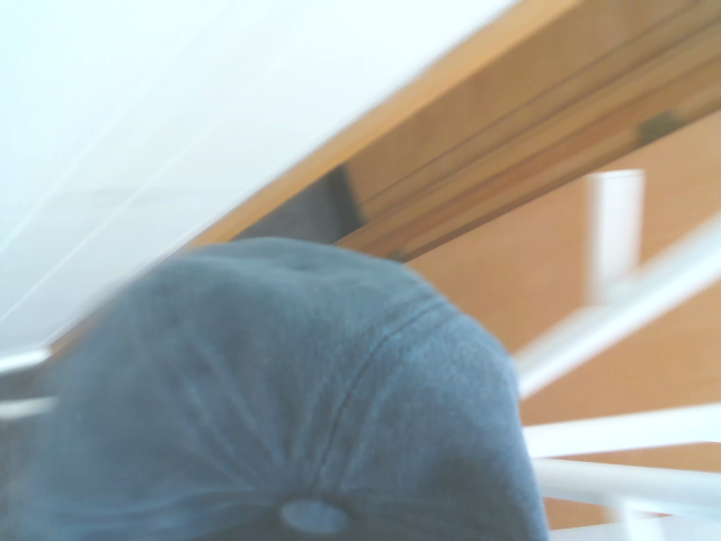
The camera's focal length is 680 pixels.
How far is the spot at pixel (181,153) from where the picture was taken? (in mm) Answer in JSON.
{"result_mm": 728}

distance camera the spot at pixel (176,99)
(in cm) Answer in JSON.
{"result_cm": 61.5}

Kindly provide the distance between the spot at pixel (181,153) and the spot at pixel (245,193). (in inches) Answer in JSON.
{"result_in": 7.6}

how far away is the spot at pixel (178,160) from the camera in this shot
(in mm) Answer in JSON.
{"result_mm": 741}

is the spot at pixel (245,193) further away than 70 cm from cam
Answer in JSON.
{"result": true}

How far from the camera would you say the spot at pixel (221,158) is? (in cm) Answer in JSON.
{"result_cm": 77.6}

